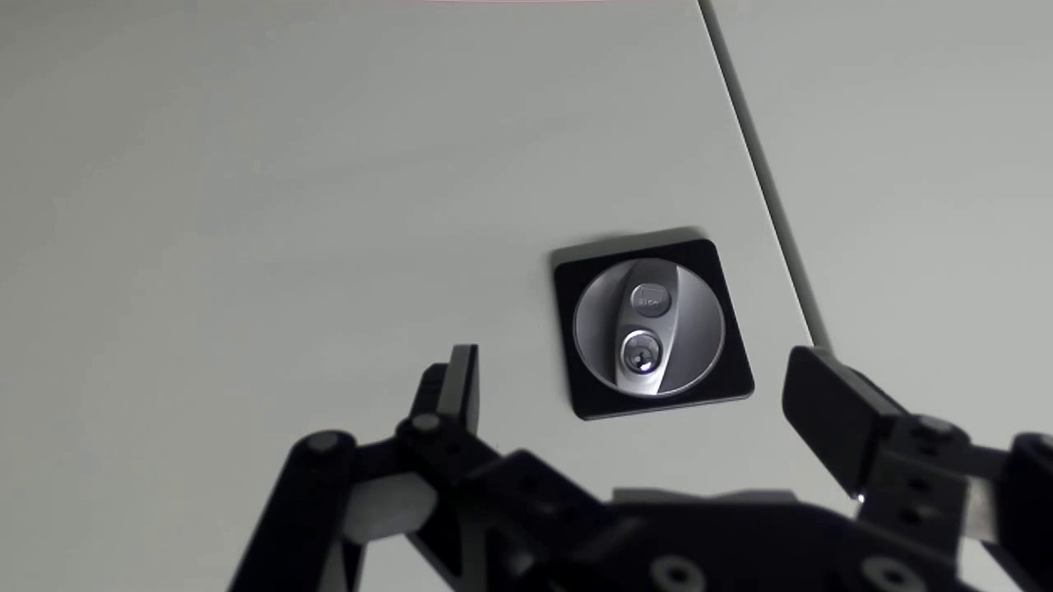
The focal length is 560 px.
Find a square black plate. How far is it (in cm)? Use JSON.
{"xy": [597, 401], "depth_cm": 27.8}
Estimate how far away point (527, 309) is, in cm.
30.7
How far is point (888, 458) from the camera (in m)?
0.097
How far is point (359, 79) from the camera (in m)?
0.393
